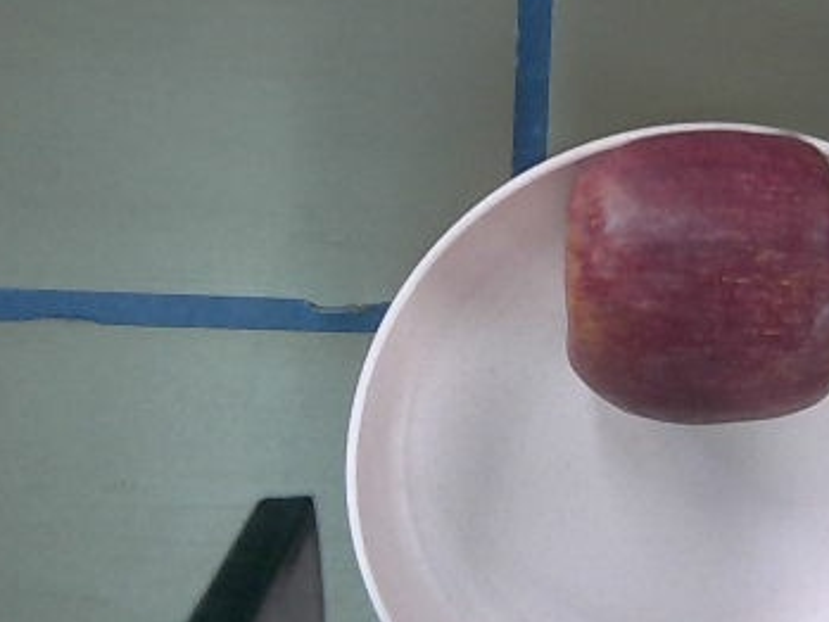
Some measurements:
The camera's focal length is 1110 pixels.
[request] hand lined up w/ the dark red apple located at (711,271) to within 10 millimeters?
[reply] no
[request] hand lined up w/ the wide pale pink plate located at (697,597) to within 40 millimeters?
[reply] no
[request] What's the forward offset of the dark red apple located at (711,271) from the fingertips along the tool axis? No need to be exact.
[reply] 9 centimeters or so.
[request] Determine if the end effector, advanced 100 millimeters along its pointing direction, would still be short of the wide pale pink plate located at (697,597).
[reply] yes
